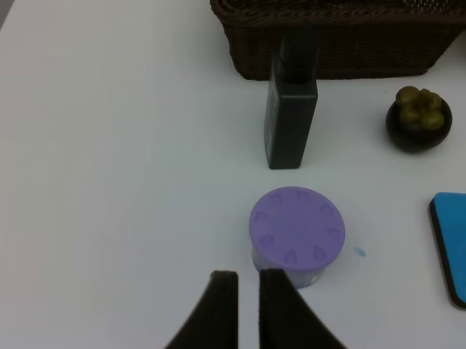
The purple-lidded tub @ (296, 227) is offset from the dark basket @ (369, 38), in the camera's directions, by 9.0 cm left, 18.5 cm down and 11.3 cm back.
Increasing the gripper's distance from the bottle @ (292, 99) requires a lateral move to the left.
Sliding the bottle @ (292, 99) over to the purple-lidded tub @ (296, 227) would move it in the image in this vertical direction: down.
